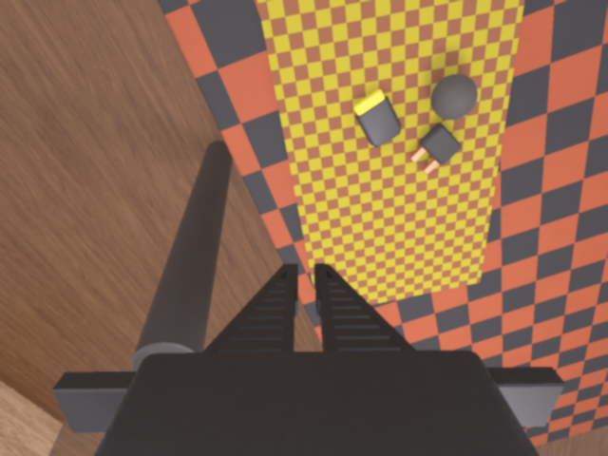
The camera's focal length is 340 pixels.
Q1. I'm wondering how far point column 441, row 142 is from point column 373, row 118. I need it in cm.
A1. 8 cm

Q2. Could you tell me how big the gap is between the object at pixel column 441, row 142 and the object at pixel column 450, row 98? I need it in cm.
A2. 1 cm

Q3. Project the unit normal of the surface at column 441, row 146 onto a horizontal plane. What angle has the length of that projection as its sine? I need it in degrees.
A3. 0 deg

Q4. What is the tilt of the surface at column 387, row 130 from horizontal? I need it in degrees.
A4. 1 deg

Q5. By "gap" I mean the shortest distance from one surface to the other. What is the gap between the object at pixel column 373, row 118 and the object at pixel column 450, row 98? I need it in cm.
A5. 3 cm

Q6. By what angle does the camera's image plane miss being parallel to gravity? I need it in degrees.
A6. 57 deg

